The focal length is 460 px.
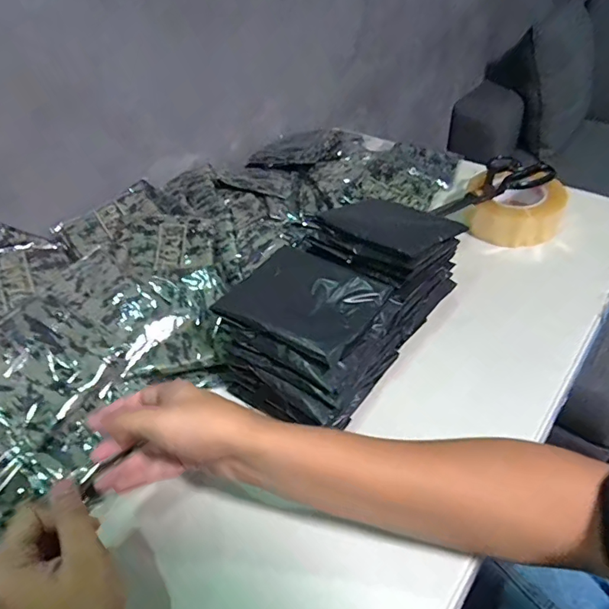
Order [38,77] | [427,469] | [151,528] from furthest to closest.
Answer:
[38,77] > [151,528] > [427,469]

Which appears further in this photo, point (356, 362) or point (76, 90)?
point (76, 90)

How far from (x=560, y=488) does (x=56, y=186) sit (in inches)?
25.75

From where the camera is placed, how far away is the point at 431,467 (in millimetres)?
334

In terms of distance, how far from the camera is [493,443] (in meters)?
0.350

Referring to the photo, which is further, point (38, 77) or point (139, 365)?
point (38, 77)

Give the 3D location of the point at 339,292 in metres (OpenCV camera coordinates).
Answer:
(0.035, -0.012, 0.465)

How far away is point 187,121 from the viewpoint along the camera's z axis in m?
0.723

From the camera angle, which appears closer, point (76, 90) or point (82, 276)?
point (82, 276)

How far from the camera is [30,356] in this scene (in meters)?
0.460

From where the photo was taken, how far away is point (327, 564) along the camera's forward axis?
372 mm

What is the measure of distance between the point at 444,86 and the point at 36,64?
3.669 ft

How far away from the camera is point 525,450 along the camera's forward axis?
0.342 metres

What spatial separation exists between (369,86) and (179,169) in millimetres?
531

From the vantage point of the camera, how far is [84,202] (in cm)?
63.4

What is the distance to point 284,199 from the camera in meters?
0.683

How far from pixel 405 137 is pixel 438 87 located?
0.268m

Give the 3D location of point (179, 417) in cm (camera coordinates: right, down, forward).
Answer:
(-9.7, 8.8, 35.7)

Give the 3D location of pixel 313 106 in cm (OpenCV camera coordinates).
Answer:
(1.8, -41.6, 96.3)

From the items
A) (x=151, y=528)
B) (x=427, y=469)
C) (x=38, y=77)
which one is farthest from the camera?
(x=38, y=77)

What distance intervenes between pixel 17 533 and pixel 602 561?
392 mm

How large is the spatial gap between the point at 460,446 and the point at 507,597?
0.279 metres

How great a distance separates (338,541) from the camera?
1.251 ft
